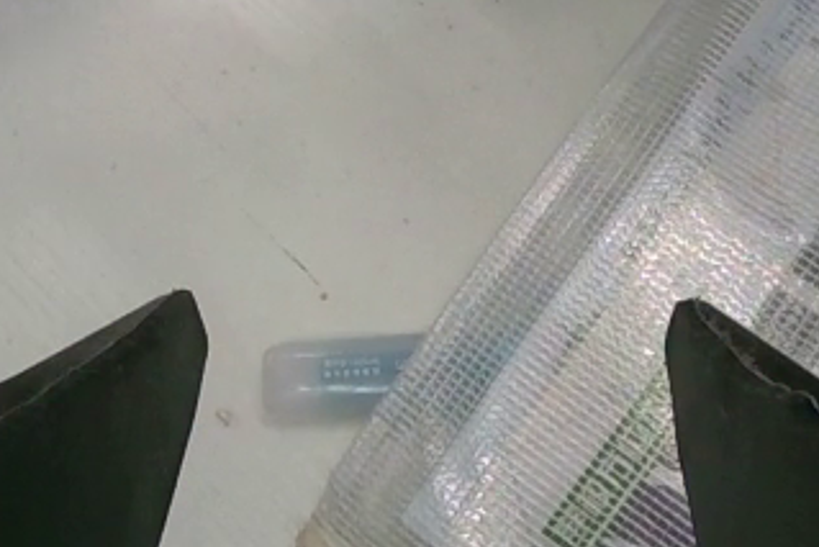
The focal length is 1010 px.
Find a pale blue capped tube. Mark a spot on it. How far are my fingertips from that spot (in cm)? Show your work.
Where the fingertips would meet: pixel (433, 325), depth ~ 14.9 cm
Pale blue capped tube: pixel (342, 373), depth ~ 30.8 cm
Ahead = object depth - fingertip depth = 30.8 - 14.9 = 15.9 cm
Right of the fingertips ~ -3.4 cm
Down from the fingertips ~ 3.3 cm
Total distance = sqrt(ahead**2 + right**2 + down**2) = sqrt(15.9**2 + (-3.4)**2 + 3.3**2) = 16.6 cm
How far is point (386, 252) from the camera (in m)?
0.317
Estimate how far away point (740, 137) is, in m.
0.293
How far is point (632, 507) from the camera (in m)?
0.270
